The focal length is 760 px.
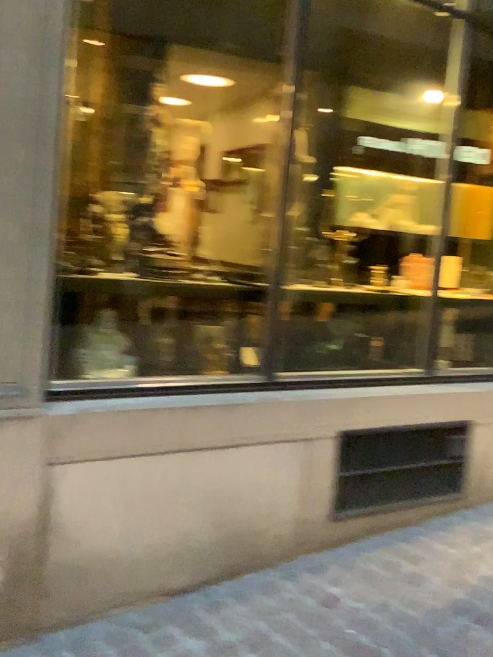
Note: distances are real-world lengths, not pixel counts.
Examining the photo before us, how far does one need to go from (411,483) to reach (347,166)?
4.24ft

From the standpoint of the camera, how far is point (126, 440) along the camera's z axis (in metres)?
2.25

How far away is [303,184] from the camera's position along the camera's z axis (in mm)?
2943

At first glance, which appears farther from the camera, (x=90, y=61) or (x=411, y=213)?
(x=411, y=213)

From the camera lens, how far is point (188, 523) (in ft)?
7.89

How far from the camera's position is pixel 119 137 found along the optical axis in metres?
2.81

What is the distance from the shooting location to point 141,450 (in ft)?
7.50

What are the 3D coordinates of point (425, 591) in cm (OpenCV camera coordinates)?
(59, 86, 250)

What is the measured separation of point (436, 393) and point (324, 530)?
0.67 meters

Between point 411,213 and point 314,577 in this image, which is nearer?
point 314,577

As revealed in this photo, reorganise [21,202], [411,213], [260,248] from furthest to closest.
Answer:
[411,213] > [260,248] > [21,202]

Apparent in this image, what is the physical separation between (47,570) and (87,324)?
2.27 feet

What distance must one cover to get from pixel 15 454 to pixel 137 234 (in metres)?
0.95

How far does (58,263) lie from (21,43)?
572 mm

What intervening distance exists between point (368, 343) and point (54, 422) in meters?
1.44

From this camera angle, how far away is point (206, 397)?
2.42 m

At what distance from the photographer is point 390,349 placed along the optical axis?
3.15 m

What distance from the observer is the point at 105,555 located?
7.46ft

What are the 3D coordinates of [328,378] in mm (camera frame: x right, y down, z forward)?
(302, 185, 2794)

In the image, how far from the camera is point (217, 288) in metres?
2.59

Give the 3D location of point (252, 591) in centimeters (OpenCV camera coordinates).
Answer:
(2, 84, 248)

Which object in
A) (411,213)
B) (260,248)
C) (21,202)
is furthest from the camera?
(411,213)

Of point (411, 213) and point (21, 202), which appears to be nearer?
point (21, 202)
